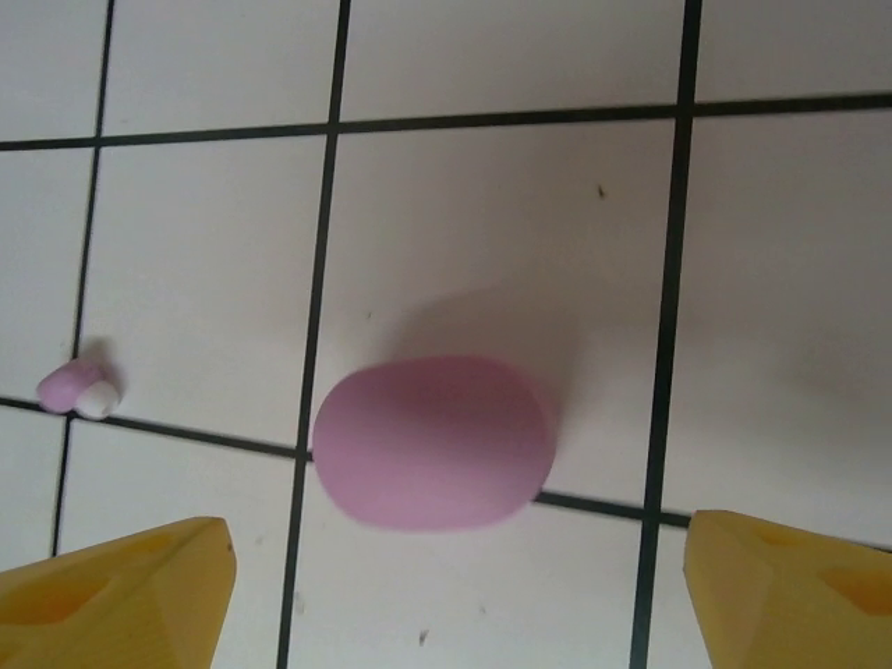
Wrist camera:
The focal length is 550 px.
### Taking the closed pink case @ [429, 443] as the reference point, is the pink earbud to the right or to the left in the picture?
Left.

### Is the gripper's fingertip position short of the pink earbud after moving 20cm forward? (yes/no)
No.

